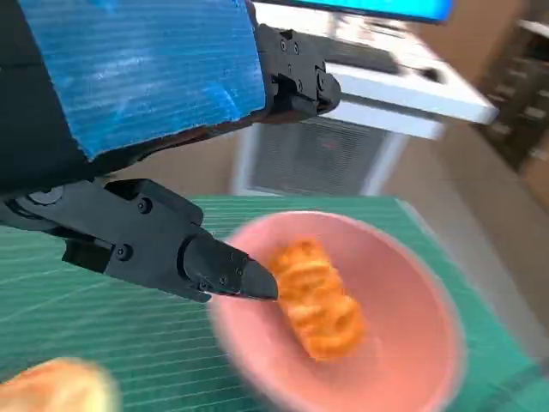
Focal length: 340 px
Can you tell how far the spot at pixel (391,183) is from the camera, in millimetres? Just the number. 2131
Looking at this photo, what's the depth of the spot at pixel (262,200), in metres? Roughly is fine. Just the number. 0.50
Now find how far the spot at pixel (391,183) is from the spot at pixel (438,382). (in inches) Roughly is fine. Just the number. 79
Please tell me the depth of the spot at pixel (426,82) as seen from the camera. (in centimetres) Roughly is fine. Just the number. 107
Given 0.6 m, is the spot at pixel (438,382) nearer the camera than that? yes
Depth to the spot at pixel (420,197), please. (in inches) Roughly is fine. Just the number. 81
